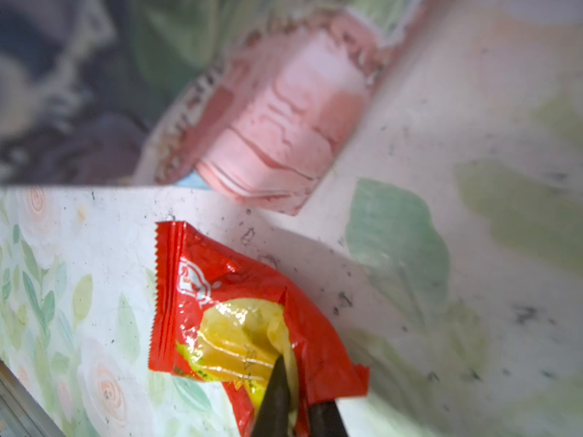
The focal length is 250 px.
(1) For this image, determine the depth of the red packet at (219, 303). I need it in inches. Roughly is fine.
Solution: 3 inches, roughly.
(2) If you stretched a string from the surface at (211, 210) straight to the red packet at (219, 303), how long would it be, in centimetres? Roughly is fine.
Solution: Somewhere around 5 centimetres.
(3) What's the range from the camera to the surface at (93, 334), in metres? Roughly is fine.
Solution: The camera is 0.19 metres from the surface at (93, 334).
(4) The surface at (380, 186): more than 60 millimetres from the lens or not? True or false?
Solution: true
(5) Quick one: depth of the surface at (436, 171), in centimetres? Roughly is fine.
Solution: The depth is 7 centimetres.
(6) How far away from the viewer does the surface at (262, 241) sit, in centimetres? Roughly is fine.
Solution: It's about 11 centimetres away.
